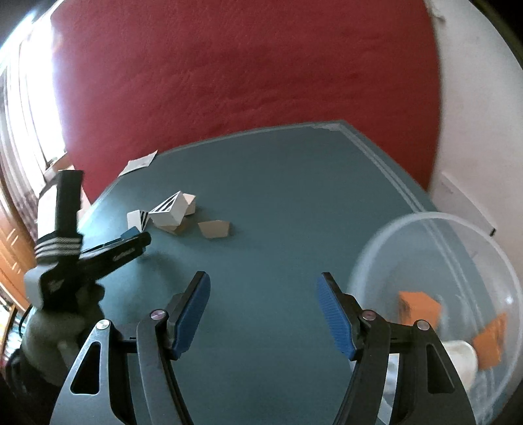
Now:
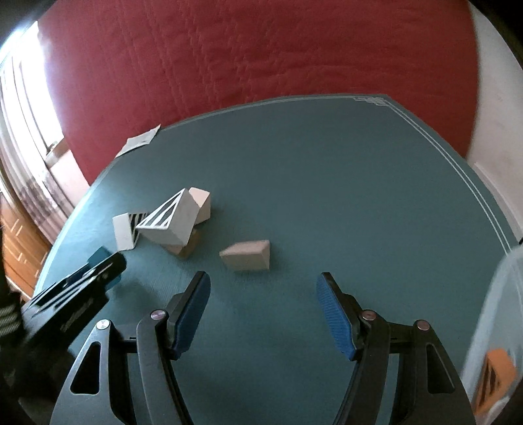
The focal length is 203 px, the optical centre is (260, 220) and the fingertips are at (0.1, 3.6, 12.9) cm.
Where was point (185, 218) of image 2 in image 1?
[179, 209]
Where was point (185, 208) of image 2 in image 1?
[180, 203]
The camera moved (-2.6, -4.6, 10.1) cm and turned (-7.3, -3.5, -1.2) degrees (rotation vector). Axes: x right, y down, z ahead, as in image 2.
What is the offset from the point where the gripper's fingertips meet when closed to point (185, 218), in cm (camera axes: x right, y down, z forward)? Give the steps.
In image 1: (179, 209)
Lens distortion: small
With the camera's turn undone = (179, 209) rotated by (7.3, 3.5, 1.2) degrees = (192, 182)
Parallax in y = 182 - 218 = -36 px
Pixels from centre = 182 - 220 = -38 px
Depth = (focal length * move down - pixels from centre * move ahead) / parallax = (203 * (-4.6) - (-38) * 10.1) / (-36) = (-933.8 - (-383.8)) / (-36) = -550 / (-36) = 15.3 cm
Right of the camera ~ -5.9 cm
Down from the camera ~ -0.1 cm
Offset = (right, down, depth) - fingertips = (-5.9, -0.1, 15.3) - (0.1, 3.6, 12.9) = (-6.0, -3.7, 2.4) cm
Would the fingertips close on that exact spot? no
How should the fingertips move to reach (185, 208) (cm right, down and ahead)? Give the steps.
In image 1: (180, 203)
Lens distortion: small
With the camera's turn undone = (180, 203) rotated by (7.3, 3.5, 1.2) degrees = (193, 176)
Parallax in y = 176 - 208 = -32 px
Pixels from centre = 176 - 220 = -44 px
Depth = (focal length * move down - pixels from centre * move ahead) / parallax = (203 * (-4.6) - (-44) * 10.1) / (-32) = (-933.8 - (-444.4)) / (-32) = -489.4 / (-32) = 15.3 cm
Right of the camera ~ -5.9 cm
Down from the camera ~ -0.9 cm
Offset = (right, down, depth) - fingertips = (-5.9, -0.9, 15.3) - (0.1, 3.6, 12.9) = (-6.0, -4.5, 2.4) cm
Would the fingertips close on that exact spot? no
